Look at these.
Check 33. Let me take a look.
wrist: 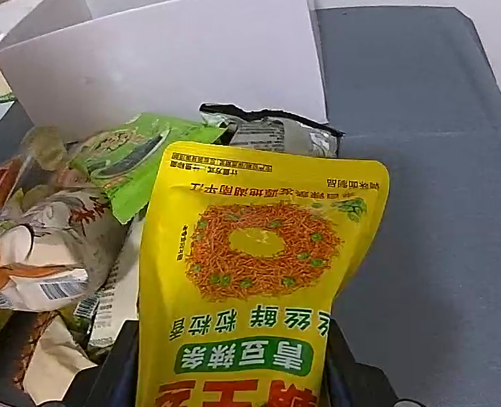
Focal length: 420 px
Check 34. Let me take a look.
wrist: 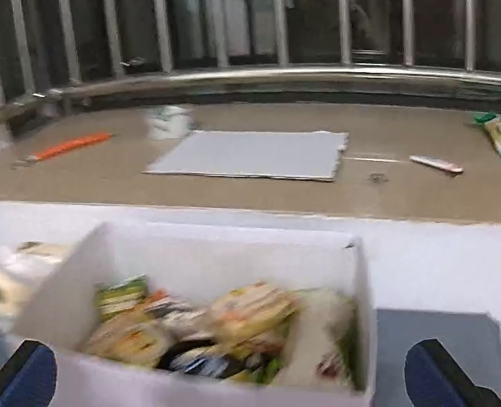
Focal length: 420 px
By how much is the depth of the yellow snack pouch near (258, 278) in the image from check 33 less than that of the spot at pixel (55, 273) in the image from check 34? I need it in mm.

254 millimetres

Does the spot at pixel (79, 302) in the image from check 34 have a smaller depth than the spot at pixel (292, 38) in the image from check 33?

nope

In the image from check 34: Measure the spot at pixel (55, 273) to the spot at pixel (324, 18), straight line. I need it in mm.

686 millimetres

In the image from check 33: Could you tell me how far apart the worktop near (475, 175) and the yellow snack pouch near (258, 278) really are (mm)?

211 millimetres

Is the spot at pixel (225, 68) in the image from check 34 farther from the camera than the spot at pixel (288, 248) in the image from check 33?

yep

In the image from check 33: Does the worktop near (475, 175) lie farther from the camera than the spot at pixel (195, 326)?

yep

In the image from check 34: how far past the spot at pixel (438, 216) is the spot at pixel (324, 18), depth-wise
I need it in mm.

350 millimetres

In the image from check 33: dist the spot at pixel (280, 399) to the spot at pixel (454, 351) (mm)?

143 millimetres

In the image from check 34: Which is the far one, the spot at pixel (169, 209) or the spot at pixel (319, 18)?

the spot at pixel (319, 18)

